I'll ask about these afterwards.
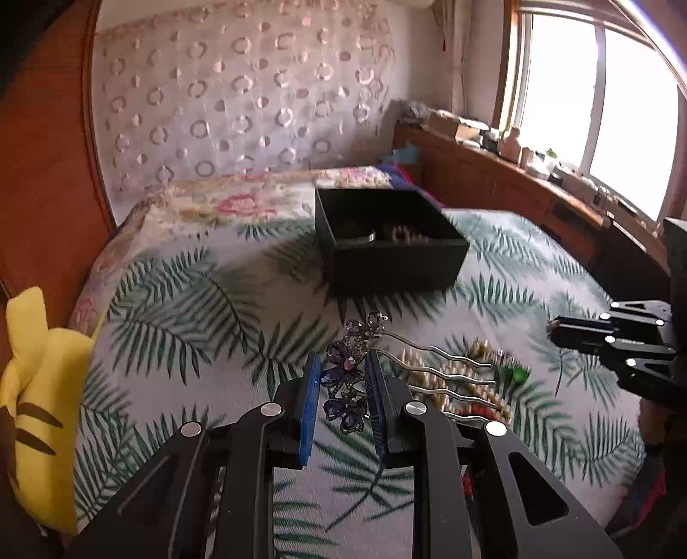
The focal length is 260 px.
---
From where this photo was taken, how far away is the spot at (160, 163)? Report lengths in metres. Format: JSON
{"estimate_m": 1.45}

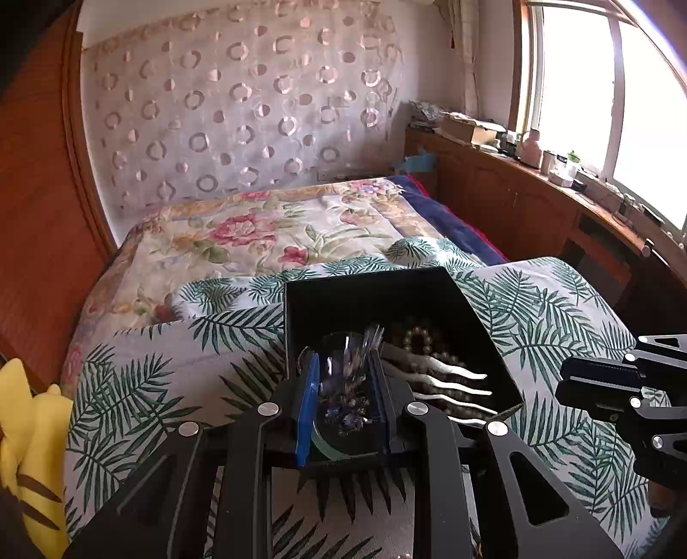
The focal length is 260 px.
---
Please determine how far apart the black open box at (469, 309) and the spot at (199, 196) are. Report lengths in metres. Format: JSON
{"estimate_m": 2.00}

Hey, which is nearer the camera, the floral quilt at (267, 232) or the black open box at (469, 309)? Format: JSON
{"estimate": "black open box"}

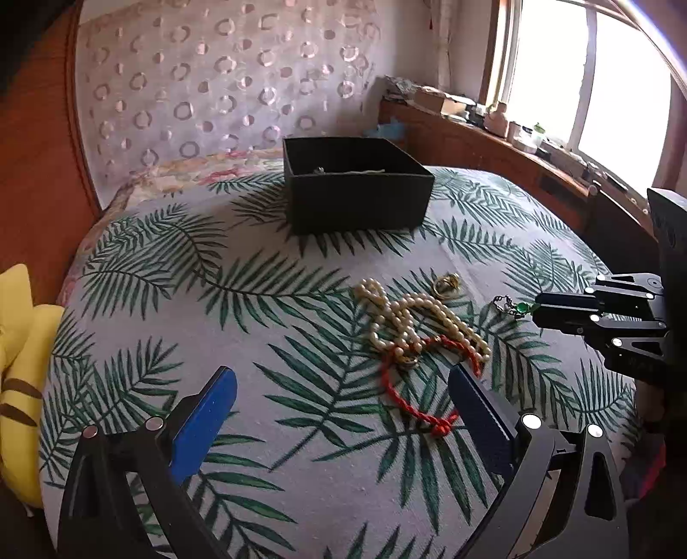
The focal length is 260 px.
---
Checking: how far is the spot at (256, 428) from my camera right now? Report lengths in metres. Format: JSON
{"estimate_m": 0.12}

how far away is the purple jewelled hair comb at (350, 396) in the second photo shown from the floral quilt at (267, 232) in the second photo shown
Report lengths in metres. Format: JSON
{"estimate_m": 0.88}

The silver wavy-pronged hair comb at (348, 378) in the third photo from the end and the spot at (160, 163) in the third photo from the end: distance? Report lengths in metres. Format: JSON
{"estimate_m": 2.15}

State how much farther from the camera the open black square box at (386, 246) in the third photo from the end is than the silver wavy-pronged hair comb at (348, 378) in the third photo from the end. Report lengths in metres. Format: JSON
{"estimate_m": 0.08}

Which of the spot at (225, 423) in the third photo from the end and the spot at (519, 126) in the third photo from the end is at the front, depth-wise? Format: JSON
{"estimate": "spot at (225, 423) in the third photo from the end"}

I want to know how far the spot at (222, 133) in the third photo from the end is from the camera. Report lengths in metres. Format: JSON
{"estimate_m": 1.53}

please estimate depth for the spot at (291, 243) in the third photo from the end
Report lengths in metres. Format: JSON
{"estimate_m": 0.30}

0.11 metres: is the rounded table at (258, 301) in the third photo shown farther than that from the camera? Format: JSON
{"estimate": true}

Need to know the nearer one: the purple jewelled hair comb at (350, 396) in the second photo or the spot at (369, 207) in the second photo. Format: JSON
{"estimate": "purple jewelled hair comb at (350, 396) in the second photo"}

